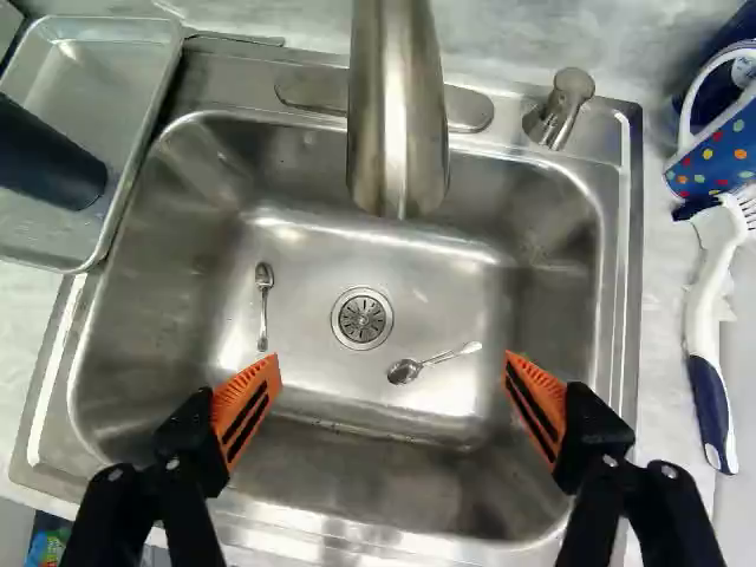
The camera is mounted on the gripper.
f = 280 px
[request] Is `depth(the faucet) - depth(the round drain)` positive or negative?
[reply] negative
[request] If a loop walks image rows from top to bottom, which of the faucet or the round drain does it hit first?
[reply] the faucet
